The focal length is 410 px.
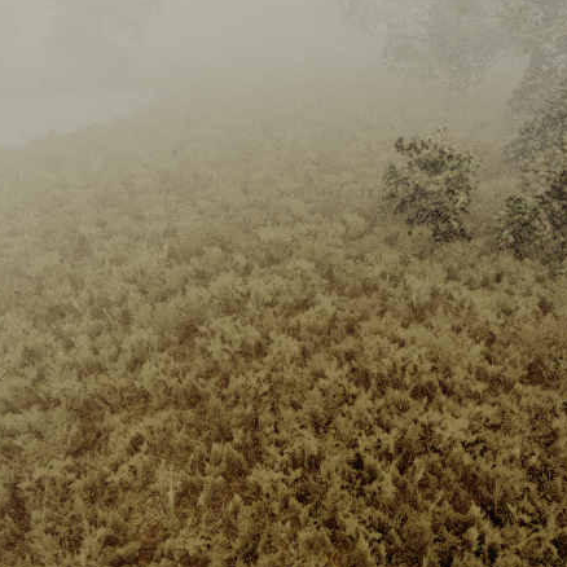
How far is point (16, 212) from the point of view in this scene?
38.0ft

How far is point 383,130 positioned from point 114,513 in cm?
1530

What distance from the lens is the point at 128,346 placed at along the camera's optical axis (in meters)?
6.71

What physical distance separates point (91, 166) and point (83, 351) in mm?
9451

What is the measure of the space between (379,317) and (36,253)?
293 inches

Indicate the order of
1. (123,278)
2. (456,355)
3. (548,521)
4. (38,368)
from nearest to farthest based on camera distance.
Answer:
(548,521)
(456,355)
(38,368)
(123,278)

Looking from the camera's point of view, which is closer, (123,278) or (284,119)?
(123,278)

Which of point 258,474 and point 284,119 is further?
point 284,119

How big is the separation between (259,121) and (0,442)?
15394 mm

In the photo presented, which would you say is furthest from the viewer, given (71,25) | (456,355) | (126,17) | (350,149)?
(126,17)

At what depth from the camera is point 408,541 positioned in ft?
13.7

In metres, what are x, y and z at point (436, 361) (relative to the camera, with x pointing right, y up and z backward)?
(2.29, -1.13, -6.16)

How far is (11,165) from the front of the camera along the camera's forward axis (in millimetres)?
14676

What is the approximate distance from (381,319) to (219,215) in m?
5.51

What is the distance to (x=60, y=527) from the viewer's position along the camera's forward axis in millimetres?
4708

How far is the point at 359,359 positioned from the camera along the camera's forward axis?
5.98m

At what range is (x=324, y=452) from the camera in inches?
205

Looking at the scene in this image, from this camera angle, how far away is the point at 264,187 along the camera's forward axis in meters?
12.4

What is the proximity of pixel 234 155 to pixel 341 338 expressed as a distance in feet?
29.2

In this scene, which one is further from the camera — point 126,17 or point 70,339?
point 126,17

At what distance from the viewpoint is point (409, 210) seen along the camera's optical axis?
400 inches

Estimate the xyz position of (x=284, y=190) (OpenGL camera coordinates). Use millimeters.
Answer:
(50, 2665, -11522)
